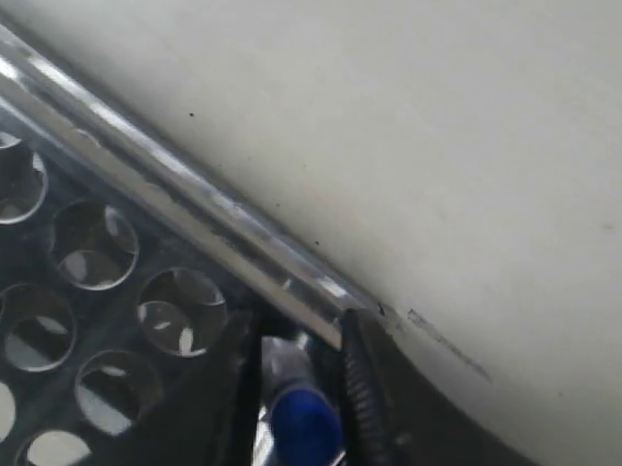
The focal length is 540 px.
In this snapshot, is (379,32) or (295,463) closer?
(295,463)

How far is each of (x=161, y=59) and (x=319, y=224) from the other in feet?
0.283

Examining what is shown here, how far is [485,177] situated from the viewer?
20.7 cm

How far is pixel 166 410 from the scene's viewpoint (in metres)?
0.078

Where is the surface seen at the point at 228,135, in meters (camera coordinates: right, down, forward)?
(-0.031, -0.037, 0.205)

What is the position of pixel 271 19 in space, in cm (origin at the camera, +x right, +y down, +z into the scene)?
(-1.5, -8.0, 19.8)

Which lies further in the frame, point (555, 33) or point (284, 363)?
point (555, 33)

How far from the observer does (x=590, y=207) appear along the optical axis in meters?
0.209

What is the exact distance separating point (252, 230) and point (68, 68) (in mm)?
93

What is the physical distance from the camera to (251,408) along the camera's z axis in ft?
0.326

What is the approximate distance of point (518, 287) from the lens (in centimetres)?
21.4

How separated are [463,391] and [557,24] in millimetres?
145

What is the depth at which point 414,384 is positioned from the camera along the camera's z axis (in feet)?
0.287

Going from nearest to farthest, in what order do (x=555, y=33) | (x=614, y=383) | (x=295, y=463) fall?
(x=295, y=463) < (x=555, y=33) < (x=614, y=383)

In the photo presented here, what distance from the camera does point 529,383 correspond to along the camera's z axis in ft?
0.721

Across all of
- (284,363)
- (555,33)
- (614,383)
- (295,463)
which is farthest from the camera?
(614,383)

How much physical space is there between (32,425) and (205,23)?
0.143m

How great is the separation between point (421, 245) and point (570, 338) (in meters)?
0.069

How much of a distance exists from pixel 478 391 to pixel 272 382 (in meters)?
0.134

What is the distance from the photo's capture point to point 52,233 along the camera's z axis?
12.5 centimetres

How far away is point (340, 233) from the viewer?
0.691 feet

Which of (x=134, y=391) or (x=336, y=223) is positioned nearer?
(x=134, y=391)

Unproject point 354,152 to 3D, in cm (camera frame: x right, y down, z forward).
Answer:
(1.7, -3.1, 20.6)
